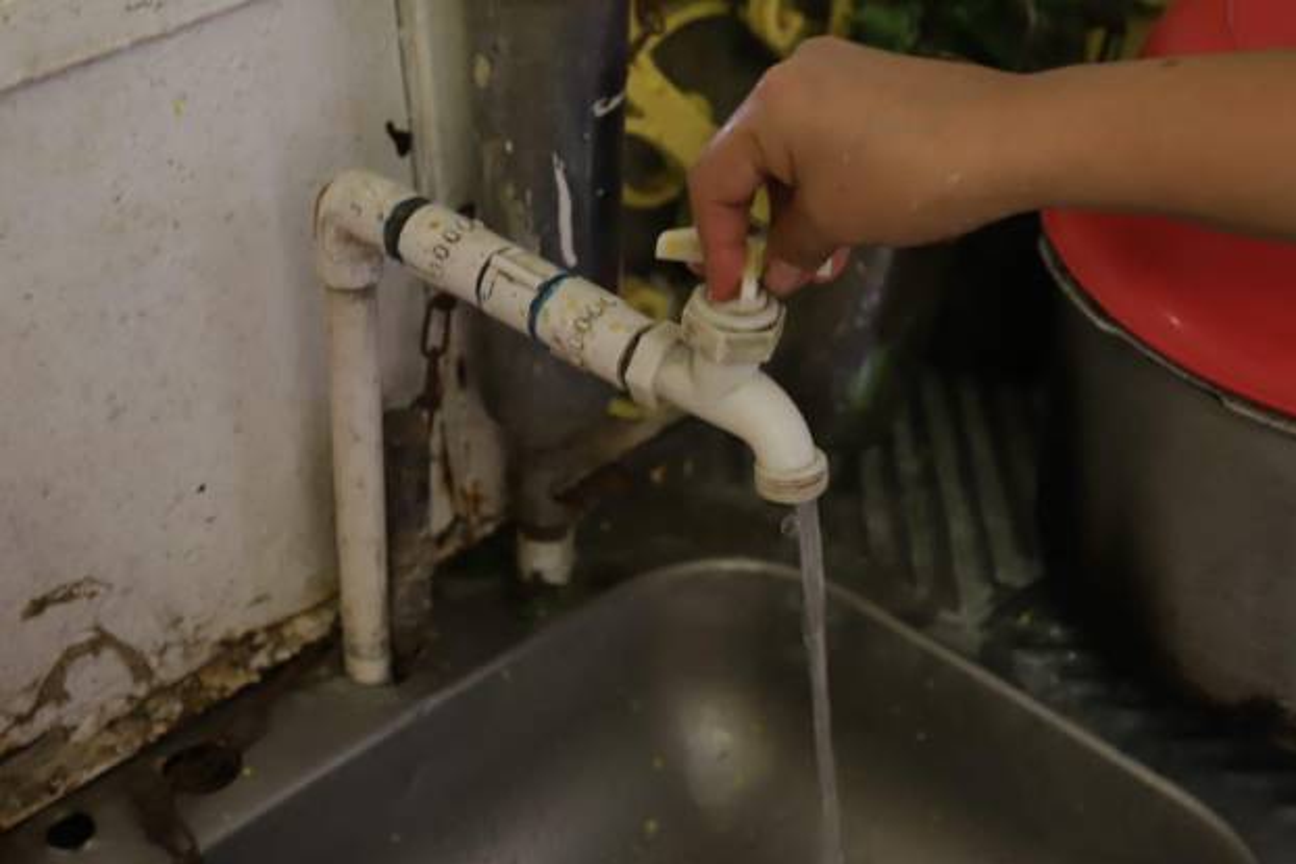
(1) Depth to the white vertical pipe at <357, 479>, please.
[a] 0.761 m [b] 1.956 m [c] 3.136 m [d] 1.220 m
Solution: [d] 1.220 m
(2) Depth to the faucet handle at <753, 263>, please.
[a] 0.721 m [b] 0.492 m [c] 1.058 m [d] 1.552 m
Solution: [c] 1.058 m
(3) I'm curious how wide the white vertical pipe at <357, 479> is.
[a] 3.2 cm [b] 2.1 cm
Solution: [b] 2.1 cm
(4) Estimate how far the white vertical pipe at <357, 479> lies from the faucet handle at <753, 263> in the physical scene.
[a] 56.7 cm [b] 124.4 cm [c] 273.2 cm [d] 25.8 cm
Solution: [d] 25.8 cm
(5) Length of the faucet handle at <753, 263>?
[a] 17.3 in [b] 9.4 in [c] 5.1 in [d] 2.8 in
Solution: [d] 2.8 in
